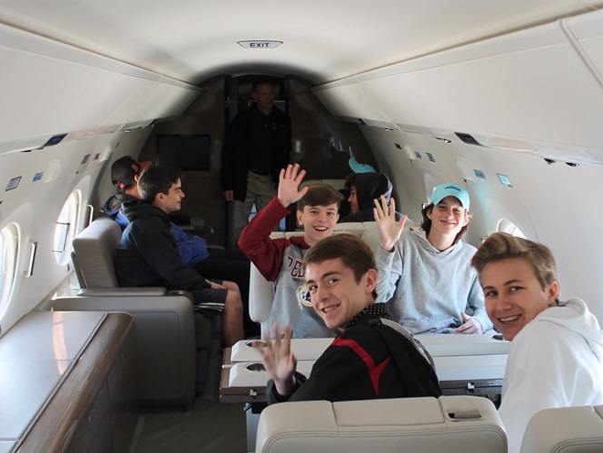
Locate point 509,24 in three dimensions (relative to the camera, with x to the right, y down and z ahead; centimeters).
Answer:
(72, -70, 245)

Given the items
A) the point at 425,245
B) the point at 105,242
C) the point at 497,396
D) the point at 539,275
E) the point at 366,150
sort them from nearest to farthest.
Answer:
1. the point at 539,275
2. the point at 497,396
3. the point at 425,245
4. the point at 105,242
5. the point at 366,150

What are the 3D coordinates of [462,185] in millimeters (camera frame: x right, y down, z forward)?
(1404, -358, 6220)

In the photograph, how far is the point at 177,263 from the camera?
210 inches

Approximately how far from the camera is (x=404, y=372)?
230cm

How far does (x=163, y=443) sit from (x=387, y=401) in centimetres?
330

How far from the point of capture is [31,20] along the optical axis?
100 inches

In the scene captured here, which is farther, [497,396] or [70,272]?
[70,272]

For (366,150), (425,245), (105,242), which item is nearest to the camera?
(425,245)

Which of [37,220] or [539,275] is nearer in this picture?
[539,275]

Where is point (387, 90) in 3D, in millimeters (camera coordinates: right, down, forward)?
(607, -956, 5041)

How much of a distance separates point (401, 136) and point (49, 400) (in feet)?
15.7

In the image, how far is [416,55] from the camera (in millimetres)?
3747

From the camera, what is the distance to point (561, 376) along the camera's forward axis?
86.9 inches

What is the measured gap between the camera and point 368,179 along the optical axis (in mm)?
6353

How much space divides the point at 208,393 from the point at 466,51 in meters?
3.52

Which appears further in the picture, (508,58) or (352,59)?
(352,59)

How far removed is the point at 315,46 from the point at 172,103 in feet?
9.16

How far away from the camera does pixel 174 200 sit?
5677 millimetres

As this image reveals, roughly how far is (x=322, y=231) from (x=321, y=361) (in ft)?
6.02

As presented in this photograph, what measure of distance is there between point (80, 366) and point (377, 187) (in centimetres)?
319

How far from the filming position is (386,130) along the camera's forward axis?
8.00 m

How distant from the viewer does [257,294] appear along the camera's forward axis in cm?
432
